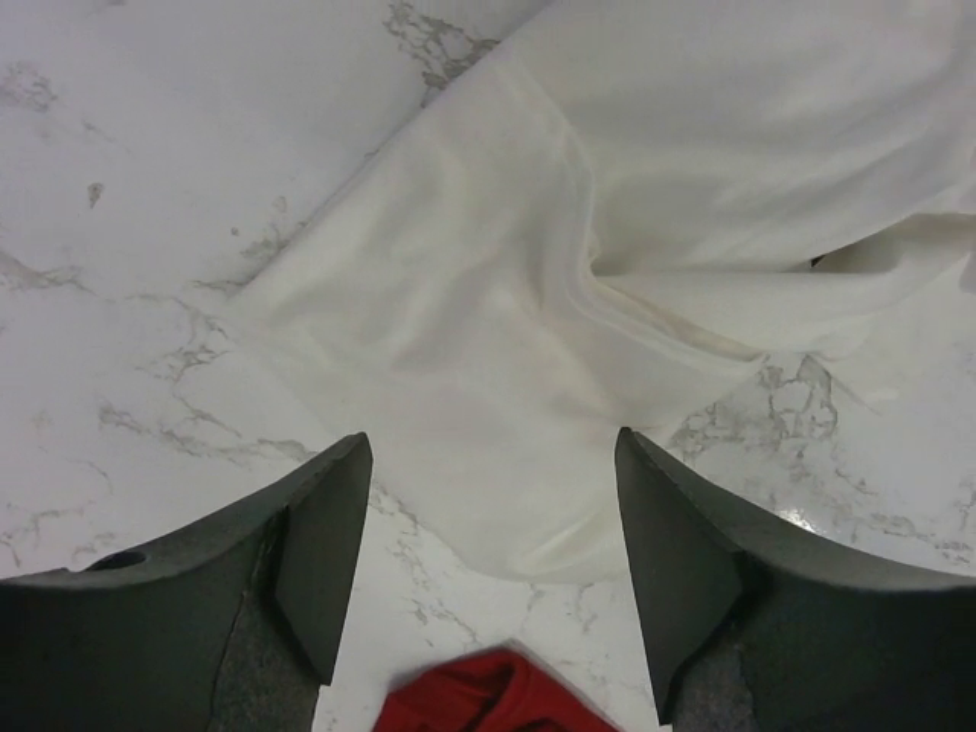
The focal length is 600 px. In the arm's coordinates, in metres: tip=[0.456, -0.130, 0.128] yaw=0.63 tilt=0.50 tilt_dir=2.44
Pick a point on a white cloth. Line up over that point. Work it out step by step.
White cloth: pixel (571, 255)
Where the gripper would land: (529, 309)
Error right in the image ≈ 0.017 m
Error up in the image ≈ 0.023 m
Image right, in the arm's axes = (cos(yaw), sin(yaw)) = (cos(0.63), sin(0.63)) = (0.808, 0.589)
Image up, in the arm's axes = (-sin(yaw), cos(yaw)) = (-0.589, 0.808)
Move = error right × image right + error up × image up = 0.017 × (0.808, 0.589) + 0.023 × (-0.589, 0.808) = (0.000, 0.029) m
Goal = tip + move = (0.456, -0.130) + (0.000, 0.029) = (0.456, -0.101) m
Distance to move = √(0.000² + 0.029²) = 0.029 m
Already lined up (within 0.02 m)? 0.029 ≥ 0.02, so no
